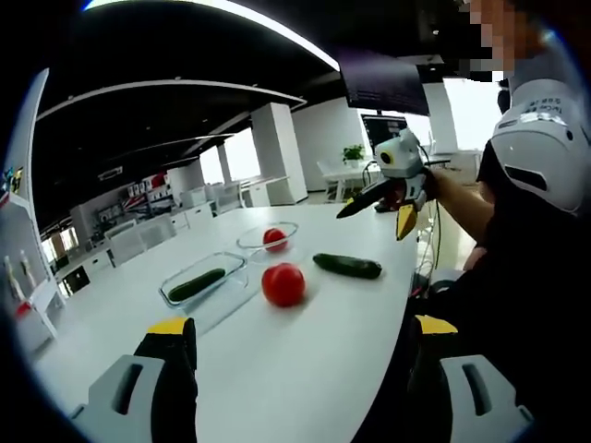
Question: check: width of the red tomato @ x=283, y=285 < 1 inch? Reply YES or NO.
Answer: NO.

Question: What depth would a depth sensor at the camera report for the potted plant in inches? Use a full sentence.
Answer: The range from the camera to the potted plant is 106.2 inches.

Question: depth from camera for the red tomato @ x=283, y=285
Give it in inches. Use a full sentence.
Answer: The red tomato @ x=283, y=285 appears at a camera distance of 11.9 inches.

